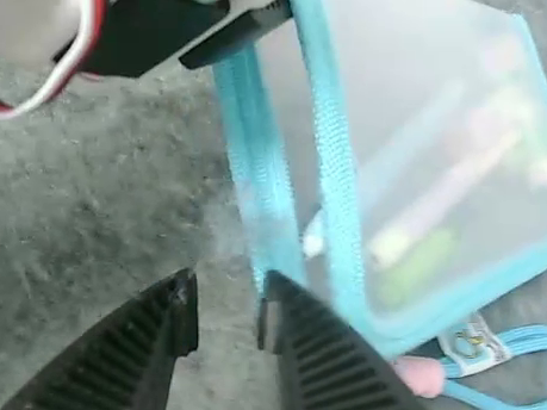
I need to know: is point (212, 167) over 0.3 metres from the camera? no
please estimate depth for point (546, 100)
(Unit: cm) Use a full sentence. Point (546, 100) has a depth from the camera of 29.8 centimetres.
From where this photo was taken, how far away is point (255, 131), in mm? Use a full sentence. In this image, the depth of point (255, 131) is roughly 174 millimetres.
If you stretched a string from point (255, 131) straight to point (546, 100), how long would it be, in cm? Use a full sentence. In the real scene, point (255, 131) and point (546, 100) are separated by 19.9 centimetres, point to point.
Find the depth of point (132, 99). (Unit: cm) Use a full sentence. The distance from the camera to point (132, 99) is 23.5 centimetres.
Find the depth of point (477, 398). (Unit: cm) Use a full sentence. The camera is separated from point (477, 398) by 23.7 centimetres.
